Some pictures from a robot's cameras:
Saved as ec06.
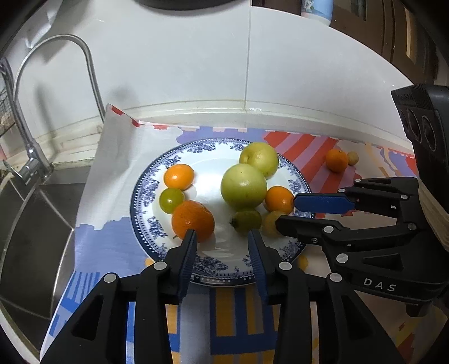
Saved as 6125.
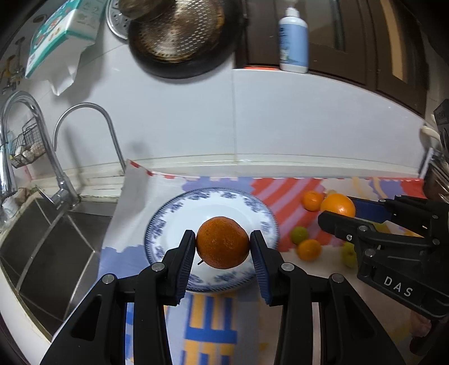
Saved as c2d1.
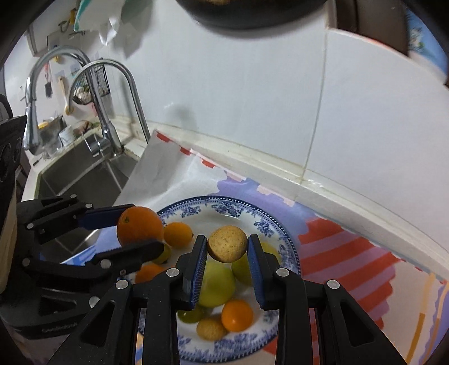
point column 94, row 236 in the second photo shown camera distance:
0.304 m
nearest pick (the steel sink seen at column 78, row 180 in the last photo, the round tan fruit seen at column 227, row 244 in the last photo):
The round tan fruit
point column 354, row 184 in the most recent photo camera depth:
0.181 m
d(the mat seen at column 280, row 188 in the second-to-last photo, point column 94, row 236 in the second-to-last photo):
0.442 m
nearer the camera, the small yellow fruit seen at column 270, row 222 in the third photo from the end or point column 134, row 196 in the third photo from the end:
The small yellow fruit seen at column 270, row 222 in the third photo from the end
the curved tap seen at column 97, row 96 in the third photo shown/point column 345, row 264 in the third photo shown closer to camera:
Point column 345, row 264 in the third photo shown
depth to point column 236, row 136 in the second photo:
0.355 m
